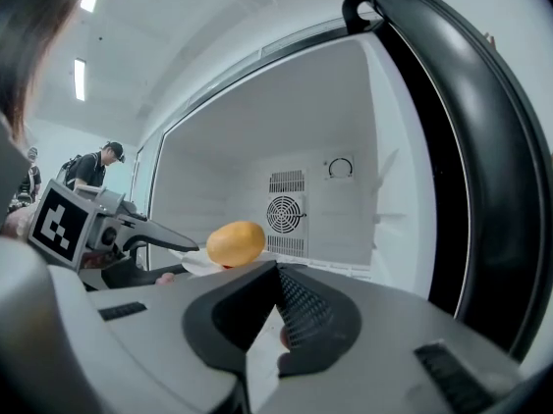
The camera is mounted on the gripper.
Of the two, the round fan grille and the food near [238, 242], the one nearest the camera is the food.
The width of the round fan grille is 7.8 centimeters.
